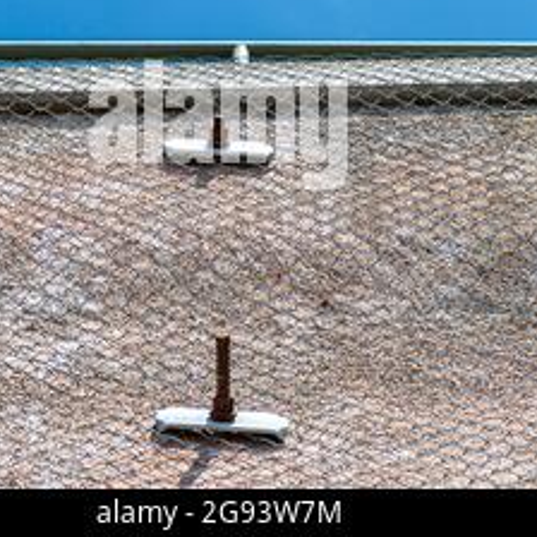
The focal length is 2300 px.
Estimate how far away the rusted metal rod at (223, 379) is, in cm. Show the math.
Endpoints: (222, 334), (222, 422)
Actual size ≈ 16.7 cm
Size in pixels = 422 - 334 = 88 px
Distance = focal length · actual size / size in pixels = 2300 · 16.7 / 88 = 436.5 cm
